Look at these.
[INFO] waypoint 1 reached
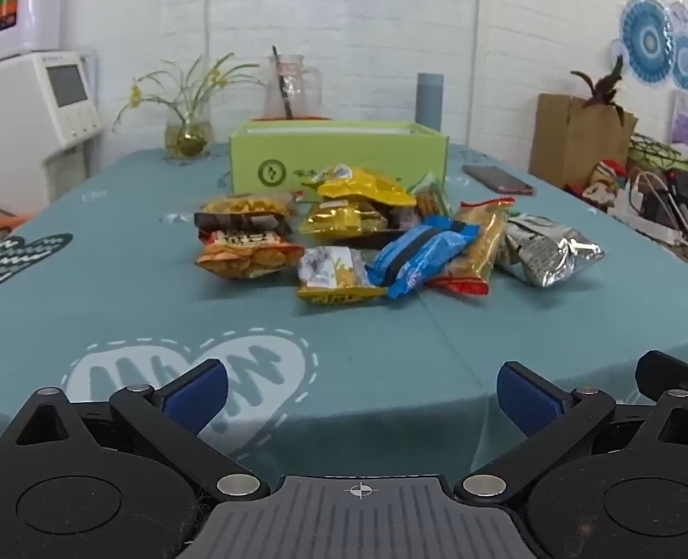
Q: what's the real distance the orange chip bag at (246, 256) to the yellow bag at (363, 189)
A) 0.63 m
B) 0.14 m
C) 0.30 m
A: B)
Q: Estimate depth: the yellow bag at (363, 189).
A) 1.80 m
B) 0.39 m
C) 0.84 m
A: B)
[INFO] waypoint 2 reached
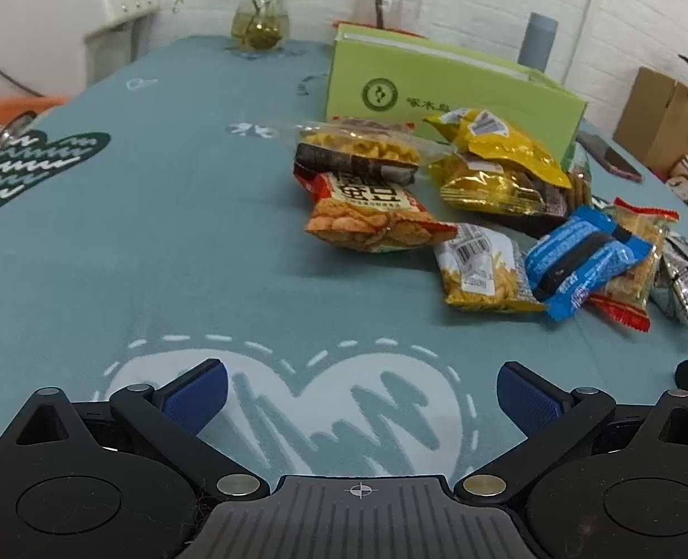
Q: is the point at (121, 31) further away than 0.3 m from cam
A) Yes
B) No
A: A)
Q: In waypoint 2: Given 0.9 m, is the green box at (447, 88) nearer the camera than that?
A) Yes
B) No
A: A)
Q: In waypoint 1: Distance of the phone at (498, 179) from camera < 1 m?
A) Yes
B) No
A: A)
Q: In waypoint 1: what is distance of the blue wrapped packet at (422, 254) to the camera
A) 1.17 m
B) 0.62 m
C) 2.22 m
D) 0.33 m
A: D)
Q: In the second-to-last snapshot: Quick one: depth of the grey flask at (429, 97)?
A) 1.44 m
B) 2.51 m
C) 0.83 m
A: C)
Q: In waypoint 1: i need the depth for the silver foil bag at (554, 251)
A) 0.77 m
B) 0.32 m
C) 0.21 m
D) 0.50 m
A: B)
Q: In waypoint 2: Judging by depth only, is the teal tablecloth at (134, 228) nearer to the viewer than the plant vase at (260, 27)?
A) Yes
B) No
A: A)
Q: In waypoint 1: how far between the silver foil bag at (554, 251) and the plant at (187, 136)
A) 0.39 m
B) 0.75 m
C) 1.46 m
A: B)
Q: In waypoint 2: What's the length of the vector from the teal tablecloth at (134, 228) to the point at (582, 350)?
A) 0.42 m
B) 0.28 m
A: B)
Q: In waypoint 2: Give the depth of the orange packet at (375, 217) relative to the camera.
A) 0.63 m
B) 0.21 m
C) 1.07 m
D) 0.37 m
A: B)
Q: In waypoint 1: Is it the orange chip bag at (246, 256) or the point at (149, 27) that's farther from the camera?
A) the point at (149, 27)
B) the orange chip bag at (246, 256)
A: A)
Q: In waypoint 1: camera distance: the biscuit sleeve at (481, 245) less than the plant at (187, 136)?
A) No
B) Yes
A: B)
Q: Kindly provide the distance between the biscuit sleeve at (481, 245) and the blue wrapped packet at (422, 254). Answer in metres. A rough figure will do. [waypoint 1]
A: 0.05 m
